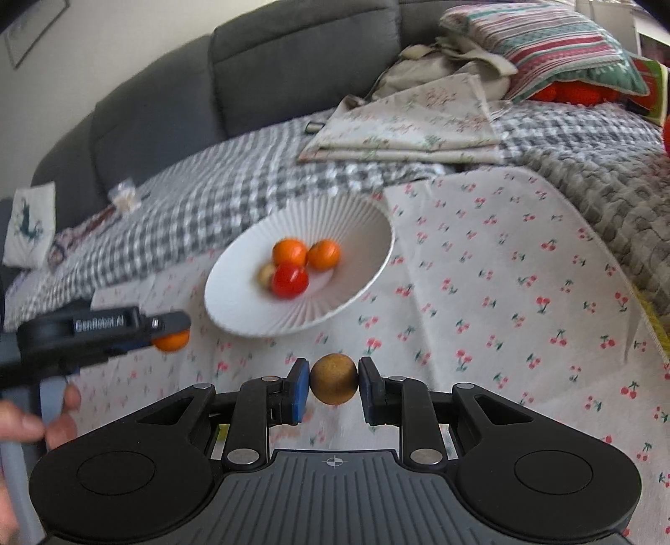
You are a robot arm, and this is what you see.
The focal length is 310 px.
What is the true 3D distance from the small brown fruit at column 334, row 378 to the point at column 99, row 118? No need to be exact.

1.38 metres

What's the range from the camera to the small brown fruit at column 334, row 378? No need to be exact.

0.12 metres

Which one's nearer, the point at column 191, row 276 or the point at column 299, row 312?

The point at column 299, row 312

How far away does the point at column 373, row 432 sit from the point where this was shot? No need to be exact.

0.21 metres

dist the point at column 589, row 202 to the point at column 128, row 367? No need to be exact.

0.59 metres

